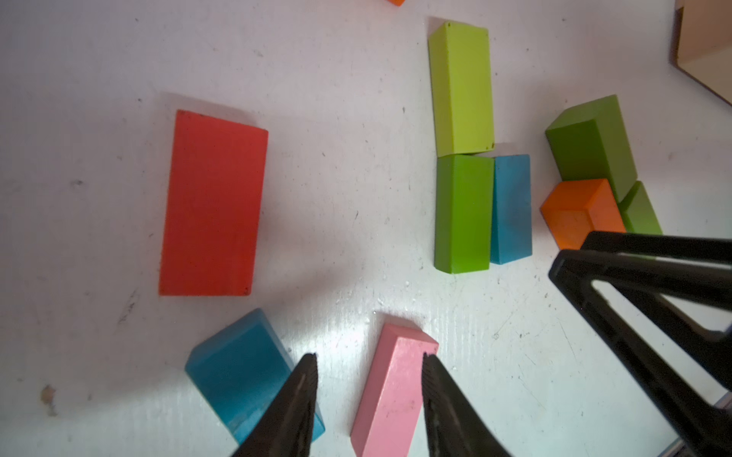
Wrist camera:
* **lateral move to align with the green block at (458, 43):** Right: 0.046 metres.
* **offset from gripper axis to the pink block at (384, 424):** Right: 0.009 metres and down: 0.054 metres.
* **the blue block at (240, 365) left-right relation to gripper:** Left.
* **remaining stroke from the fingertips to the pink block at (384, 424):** 0.010 metres.
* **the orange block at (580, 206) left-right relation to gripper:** Right.
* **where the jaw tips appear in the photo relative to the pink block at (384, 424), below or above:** Above.
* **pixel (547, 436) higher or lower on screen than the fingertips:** Lower.
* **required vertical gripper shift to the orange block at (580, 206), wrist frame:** Up: 0.024 metres.
